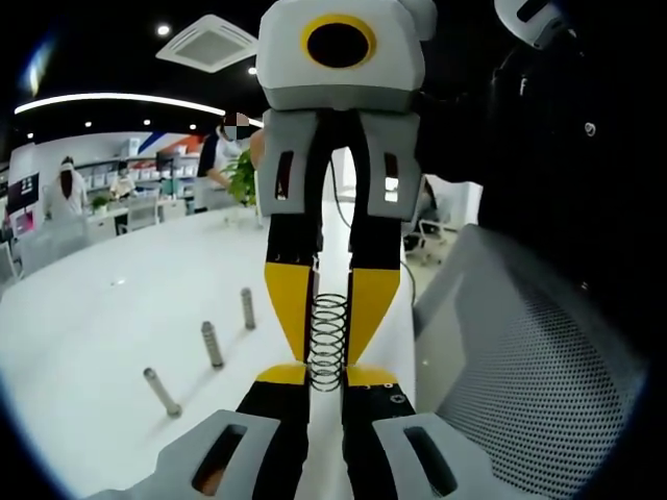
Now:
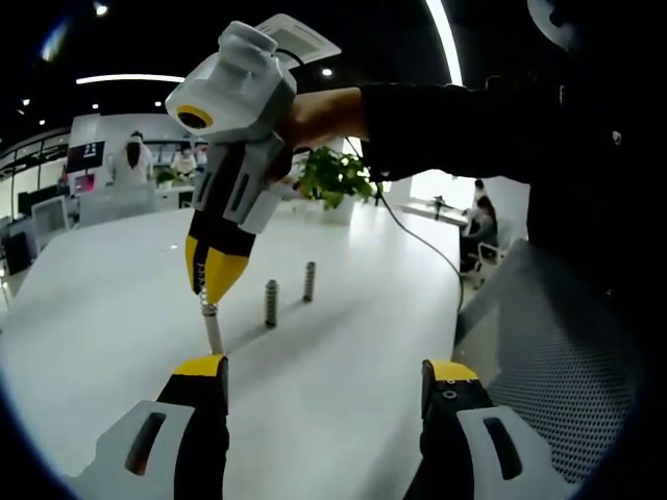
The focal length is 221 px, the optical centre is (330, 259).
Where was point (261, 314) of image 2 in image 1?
[205, 358]
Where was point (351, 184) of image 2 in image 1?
hidden
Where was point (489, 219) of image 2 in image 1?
[428, 196]
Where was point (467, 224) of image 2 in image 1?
hidden
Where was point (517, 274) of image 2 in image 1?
[473, 260]
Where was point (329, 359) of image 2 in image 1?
hidden
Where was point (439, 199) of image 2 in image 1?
hidden
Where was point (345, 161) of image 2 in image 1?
hidden
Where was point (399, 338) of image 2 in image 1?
hidden
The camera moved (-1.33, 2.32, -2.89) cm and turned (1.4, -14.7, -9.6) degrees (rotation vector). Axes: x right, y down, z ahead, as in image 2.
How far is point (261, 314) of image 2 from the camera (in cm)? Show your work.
In image 1: (205, 358)
Lens distortion: too large to triangulate
Depth ~ 26.8 cm
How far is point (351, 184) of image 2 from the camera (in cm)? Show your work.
In image 1: hidden, so can't triangulate
Depth ~ 83.1 cm
